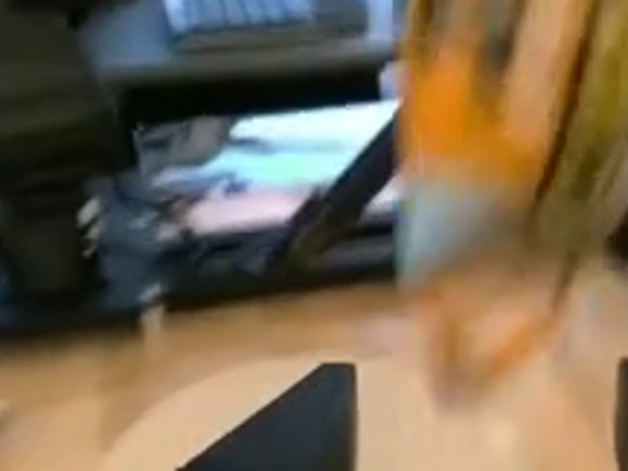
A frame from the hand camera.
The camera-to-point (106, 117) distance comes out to 52.5 centimeters.
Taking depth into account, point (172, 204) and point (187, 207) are 1.0 centimeters apart.
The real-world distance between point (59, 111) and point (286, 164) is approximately 29.4 centimeters.
